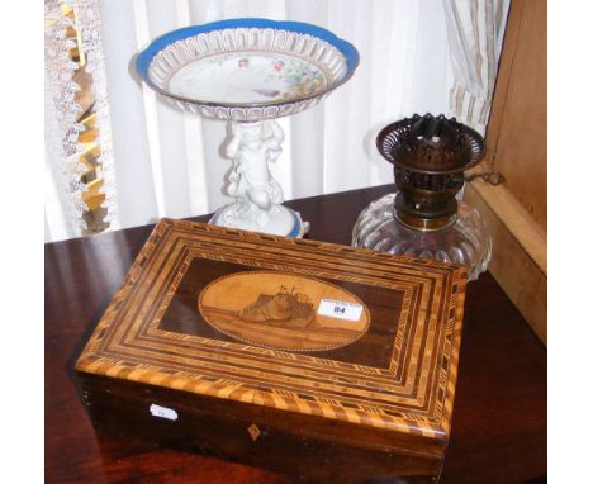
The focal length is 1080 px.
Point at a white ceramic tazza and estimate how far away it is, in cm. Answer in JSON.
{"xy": [248, 99], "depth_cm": 113.6}
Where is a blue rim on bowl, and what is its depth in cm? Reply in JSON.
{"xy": [247, 23], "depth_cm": 118.0}
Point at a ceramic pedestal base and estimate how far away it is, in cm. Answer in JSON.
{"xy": [257, 183], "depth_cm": 116.2}
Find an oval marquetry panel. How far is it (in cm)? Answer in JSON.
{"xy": [283, 311], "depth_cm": 102.8}
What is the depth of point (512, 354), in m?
1.095
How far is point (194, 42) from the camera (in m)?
1.170
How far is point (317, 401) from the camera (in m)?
0.946
